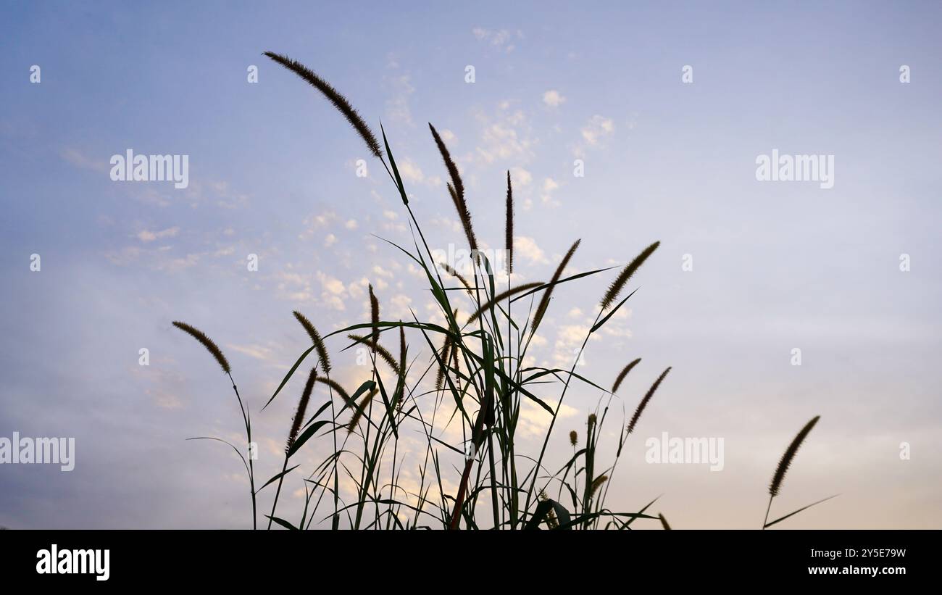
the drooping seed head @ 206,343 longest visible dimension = 3.5 inches
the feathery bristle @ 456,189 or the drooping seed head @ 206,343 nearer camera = the feathery bristle
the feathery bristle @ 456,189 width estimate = 0.6 inches
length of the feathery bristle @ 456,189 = 4.9 inches
